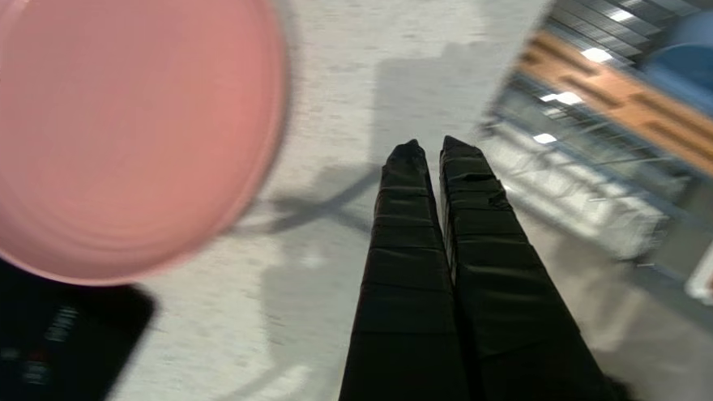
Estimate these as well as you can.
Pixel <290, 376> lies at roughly 28 centimeters from the camera.
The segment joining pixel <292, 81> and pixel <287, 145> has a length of 3 centimeters.
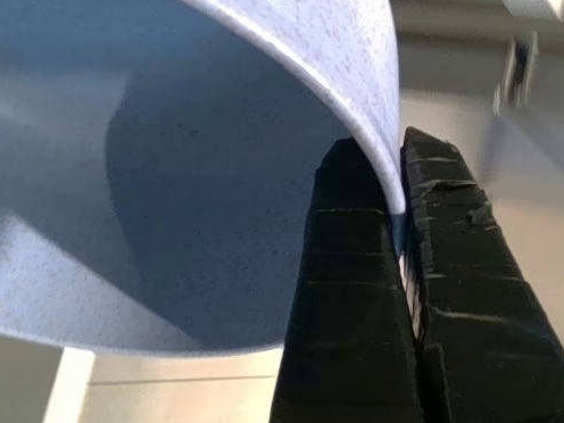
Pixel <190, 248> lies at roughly 18 centimeters from the camera.
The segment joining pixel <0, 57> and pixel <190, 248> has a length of 6 centimeters.
